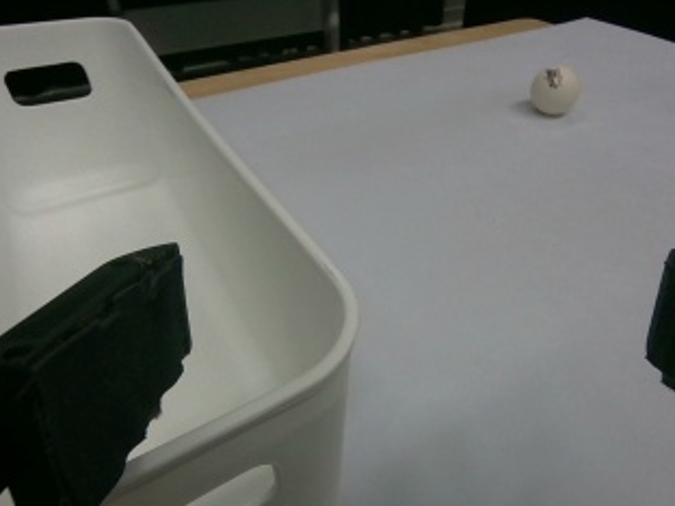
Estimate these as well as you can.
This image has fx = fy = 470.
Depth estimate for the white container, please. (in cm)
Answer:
29.4
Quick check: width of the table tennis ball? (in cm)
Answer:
3.8
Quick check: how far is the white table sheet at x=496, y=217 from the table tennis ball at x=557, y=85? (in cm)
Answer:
16.3
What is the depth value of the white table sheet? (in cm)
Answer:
29.3
